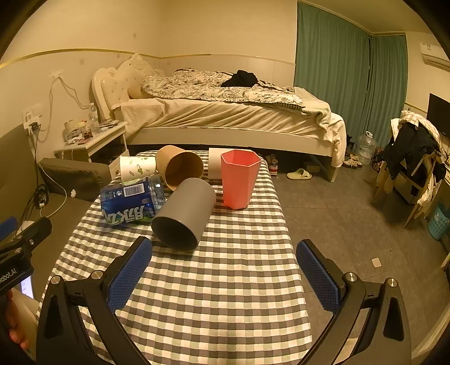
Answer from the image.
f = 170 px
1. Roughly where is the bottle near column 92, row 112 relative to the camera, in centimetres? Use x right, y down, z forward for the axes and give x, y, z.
(-82.3, -47.8, 76.9)
